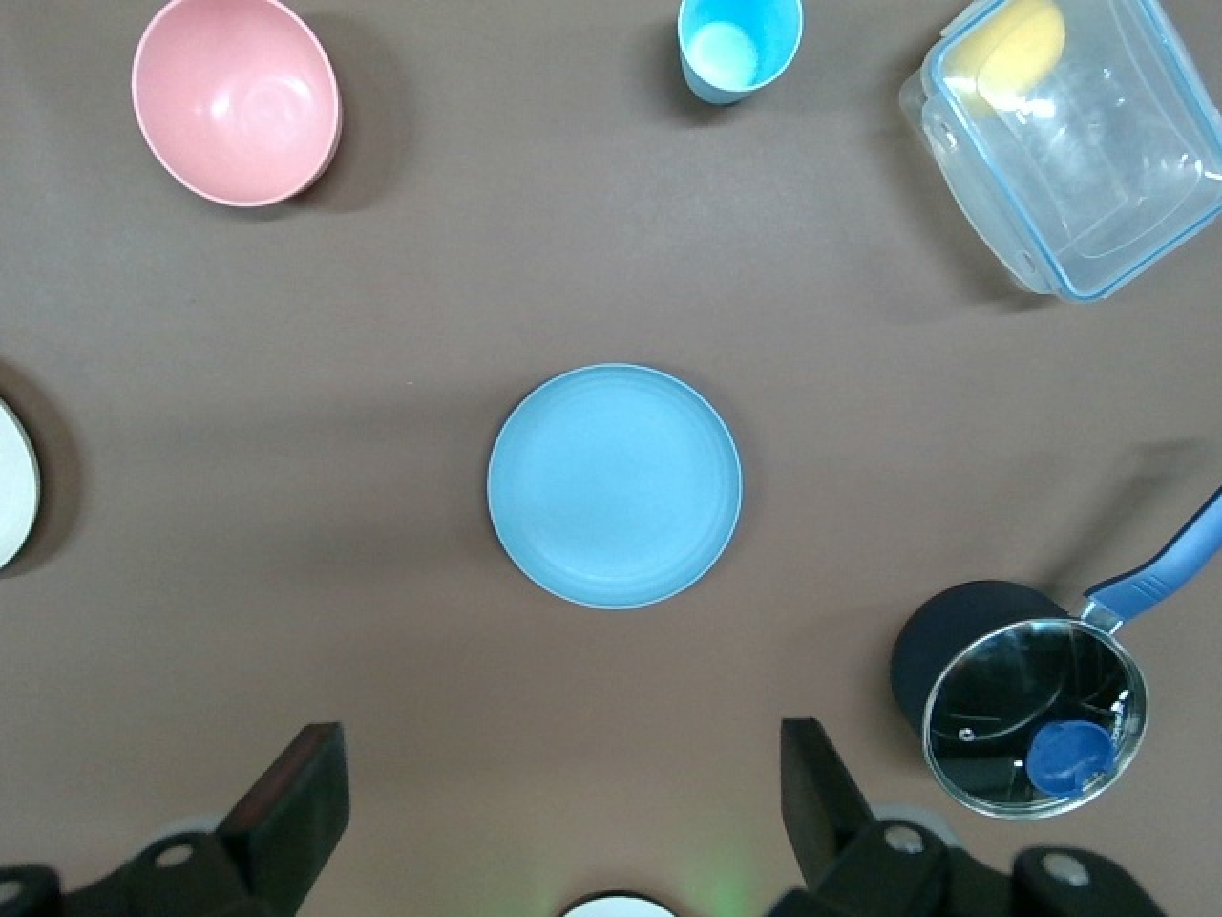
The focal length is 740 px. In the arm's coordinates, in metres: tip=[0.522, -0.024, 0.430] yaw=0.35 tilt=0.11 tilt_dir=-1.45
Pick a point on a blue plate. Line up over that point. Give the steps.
Blue plate: at (613, 486)
Where the gripper would land: (610, 414)
Gap right in the image ≈ 0.002 m
Gap up in the image ≈ -0.058 m
Image right, in the arm's axes = (cos(yaw), sin(yaw)) = (cos(0.35), sin(0.35)) = (0.939, 0.343)
Image up, in the arm's axes = (-sin(yaw), cos(yaw)) = (-0.343, 0.939)
Move = gap right · image right + gap up · image up = 0.002 · (0.939, 0.343) + (-0.058) · (-0.343, 0.939) = (0.022, -0.054) m
New position = tip + move = (0.522, -0.024) + (0.022, -0.054) = (0.544, -0.078) m
Length of the move = √(0.022² + (-0.054)²) = 0.058 m
Lined up to begin with (within 0.02 m)? 0.058 ≥ 0.02, so no
